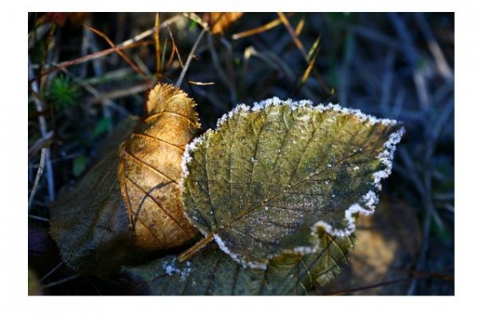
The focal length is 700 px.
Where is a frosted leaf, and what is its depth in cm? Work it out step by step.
Location: (240, 278)
Endpoints: (123, 273), (347, 261)
Apparent span = √((347 − 123)² + (273 − 261)²) = 224 px
Physical span ≈ 6.2 cm
Depth = focal length × physical span ÷ apparent span = 700 × 6.2 ÷ 224 = 19.4 cm
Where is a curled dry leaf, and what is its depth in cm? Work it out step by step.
Location: (130, 190)
Endpoints: (79, 272), (186, 97)
Apparent span = √((186 − 79)² + (272 − 97)²) = 205 px
Physical span ≈ 5.9 cm
Depth = focal length × physical span ÷ apparent span = 700 × 5.9 ÷ 205 = 20.1 cm
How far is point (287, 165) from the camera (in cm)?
19.3
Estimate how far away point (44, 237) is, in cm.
21.0
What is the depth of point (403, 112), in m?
0.293
